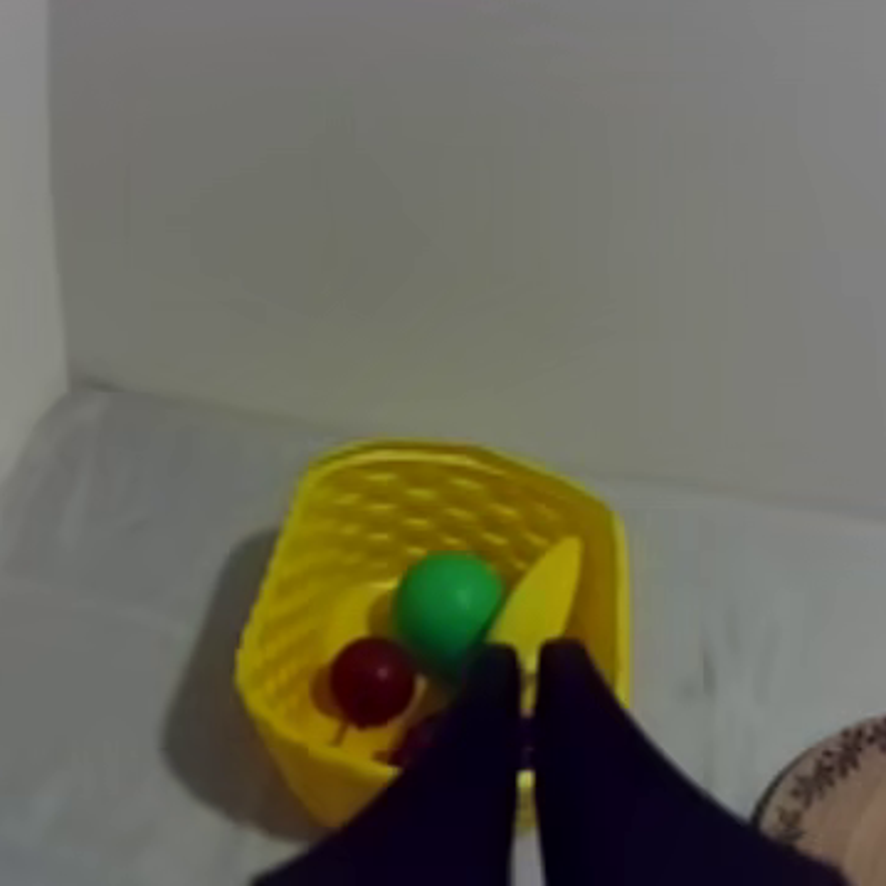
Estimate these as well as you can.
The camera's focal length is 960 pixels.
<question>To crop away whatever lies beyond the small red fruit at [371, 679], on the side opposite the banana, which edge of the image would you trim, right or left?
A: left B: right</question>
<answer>A</answer>
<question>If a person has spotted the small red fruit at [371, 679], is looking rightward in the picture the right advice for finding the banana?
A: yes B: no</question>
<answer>A</answer>
